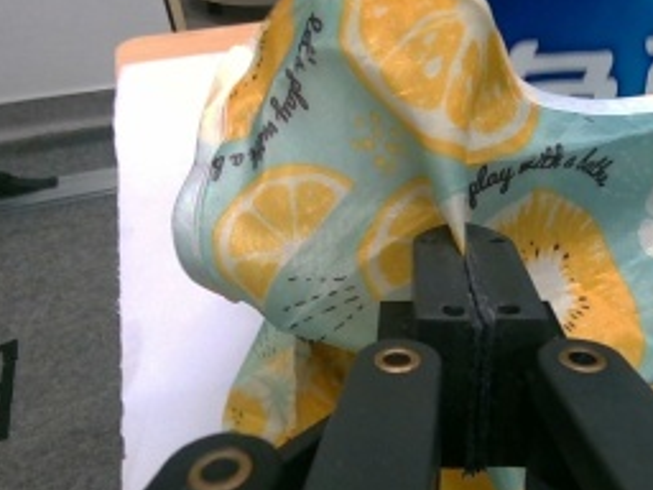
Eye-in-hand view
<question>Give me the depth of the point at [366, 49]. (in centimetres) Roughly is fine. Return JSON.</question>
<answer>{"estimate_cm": 10}</answer>
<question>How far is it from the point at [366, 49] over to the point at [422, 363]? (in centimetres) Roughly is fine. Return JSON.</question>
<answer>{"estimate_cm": 6}</answer>
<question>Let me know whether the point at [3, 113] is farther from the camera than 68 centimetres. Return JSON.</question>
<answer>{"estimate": true}</answer>
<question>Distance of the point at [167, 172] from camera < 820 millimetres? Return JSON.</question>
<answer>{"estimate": true}</answer>
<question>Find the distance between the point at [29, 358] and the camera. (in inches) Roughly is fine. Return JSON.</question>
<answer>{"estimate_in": 40}</answer>
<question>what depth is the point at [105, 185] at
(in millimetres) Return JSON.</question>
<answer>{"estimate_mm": 1336}</answer>
